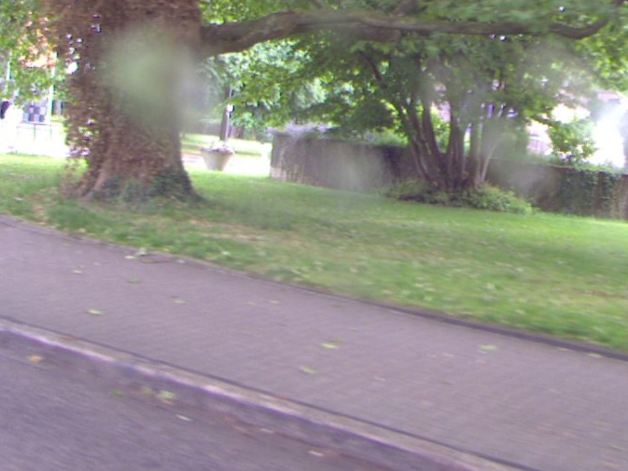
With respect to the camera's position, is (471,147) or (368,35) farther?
(471,147)

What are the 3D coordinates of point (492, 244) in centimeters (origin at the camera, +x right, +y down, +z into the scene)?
(290, 14, 1476)

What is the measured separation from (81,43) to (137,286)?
495 centimetres

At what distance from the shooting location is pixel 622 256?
1503 centimetres

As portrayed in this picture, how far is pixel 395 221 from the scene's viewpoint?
688 inches

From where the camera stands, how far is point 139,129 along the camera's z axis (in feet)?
43.2

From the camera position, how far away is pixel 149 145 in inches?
518

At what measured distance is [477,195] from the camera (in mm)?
25221

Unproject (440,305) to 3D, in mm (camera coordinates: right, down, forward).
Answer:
(1178, 612, 8455)

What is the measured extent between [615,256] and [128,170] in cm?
780

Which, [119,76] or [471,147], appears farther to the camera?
[471,147]

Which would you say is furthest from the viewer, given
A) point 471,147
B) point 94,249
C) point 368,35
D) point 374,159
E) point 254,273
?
point 374,159

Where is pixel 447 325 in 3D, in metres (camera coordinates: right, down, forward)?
(1.17, 0.75, 8.01)

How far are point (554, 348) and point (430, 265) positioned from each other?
132 inches

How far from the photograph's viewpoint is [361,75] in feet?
91.5

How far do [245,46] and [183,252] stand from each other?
4.21 metres

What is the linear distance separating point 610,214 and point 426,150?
214 inches

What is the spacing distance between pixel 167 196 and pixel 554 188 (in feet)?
51.4

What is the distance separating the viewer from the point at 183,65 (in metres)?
13.2

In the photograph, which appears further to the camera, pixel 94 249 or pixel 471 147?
pixel 471 147

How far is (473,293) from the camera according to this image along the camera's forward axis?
8889 millimetres

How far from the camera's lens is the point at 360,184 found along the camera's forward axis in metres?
28.8

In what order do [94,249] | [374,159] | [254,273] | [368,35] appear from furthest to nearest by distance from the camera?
[374,159] → [368,35] → [94,249] → [254,273]
